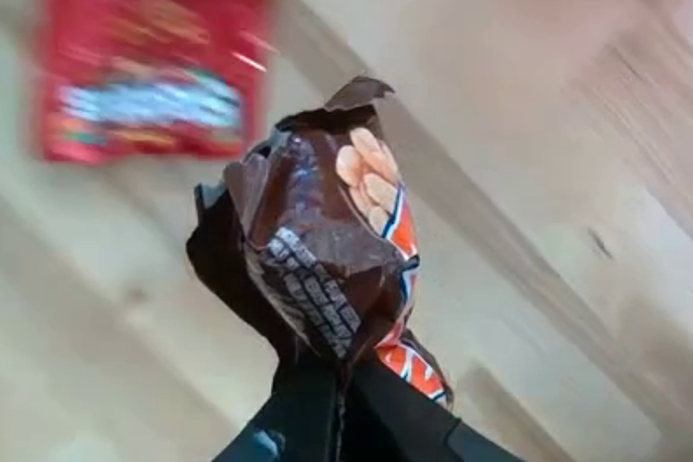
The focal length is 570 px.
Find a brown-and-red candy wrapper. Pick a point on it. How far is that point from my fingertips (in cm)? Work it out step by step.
Where the fingertips would meet: pixel (349, 381), depth: about 10.9 cm
Brown-and-red candy wrapper: pixel (301, 245), depth: about 9.0 cm
Ahead = object depth - fingertip depth = 9.0 - 10.9 = -1.9 cm
Right of the fingertips: about -0.9 cm
Down from the fingertips: about -2.4 cm
Distance = sqrt(ahead^2 + right^2 + down^2) = sqrt((-1.9)^2 + (-0.9)^2 + (-2.4)^2) = 3.2 cm
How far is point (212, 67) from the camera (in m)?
0.202
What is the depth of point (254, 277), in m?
0.095
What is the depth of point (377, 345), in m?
0.100
